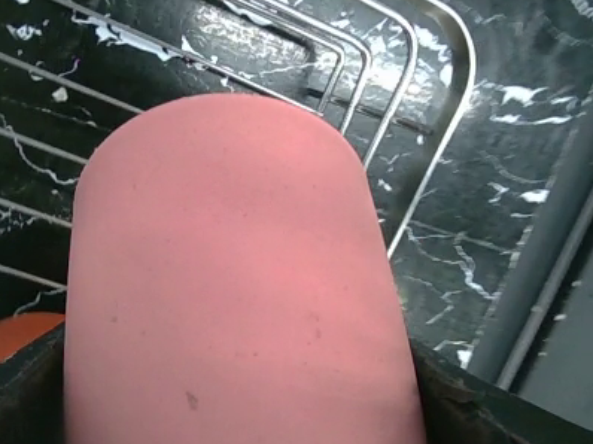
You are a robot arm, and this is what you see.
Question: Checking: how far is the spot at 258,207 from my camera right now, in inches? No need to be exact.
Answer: 4 in

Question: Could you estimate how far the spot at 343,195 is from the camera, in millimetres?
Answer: 120 mm

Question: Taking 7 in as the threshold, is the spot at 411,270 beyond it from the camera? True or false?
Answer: true

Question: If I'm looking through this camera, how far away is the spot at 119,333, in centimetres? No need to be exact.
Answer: 9 cm

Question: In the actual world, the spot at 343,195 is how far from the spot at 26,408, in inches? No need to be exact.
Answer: 3 in

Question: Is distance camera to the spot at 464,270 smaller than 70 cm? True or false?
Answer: true

